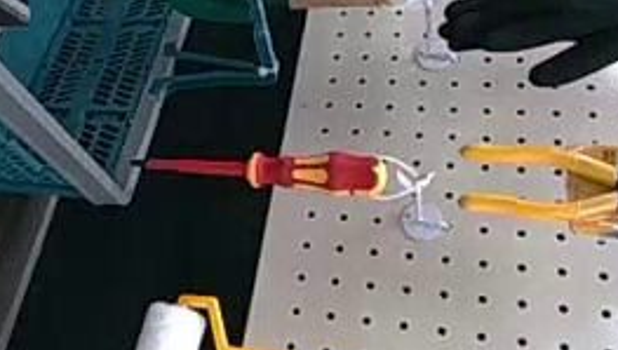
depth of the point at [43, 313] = 49.8 cm.
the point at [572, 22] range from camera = 39.8 cm.
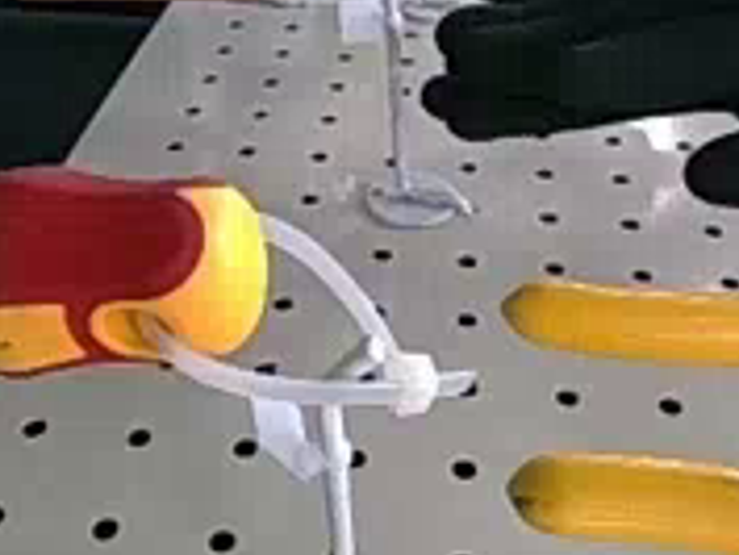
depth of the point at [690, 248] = 31.7 cm.
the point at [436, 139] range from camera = 36.7 cm.
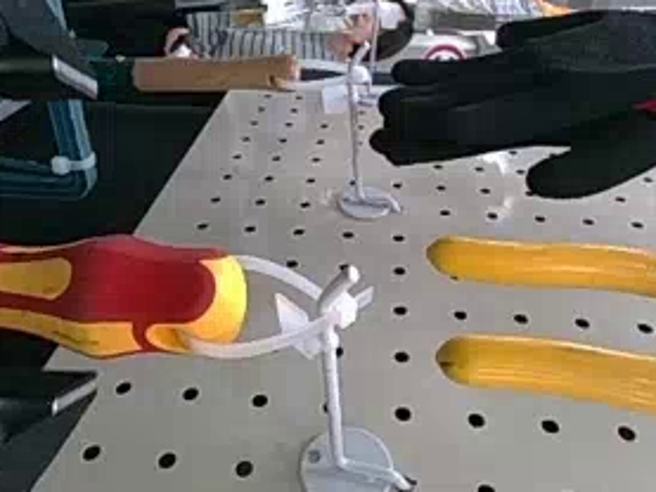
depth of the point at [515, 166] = 36.7 cm.
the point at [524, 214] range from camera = 32.0 cm.
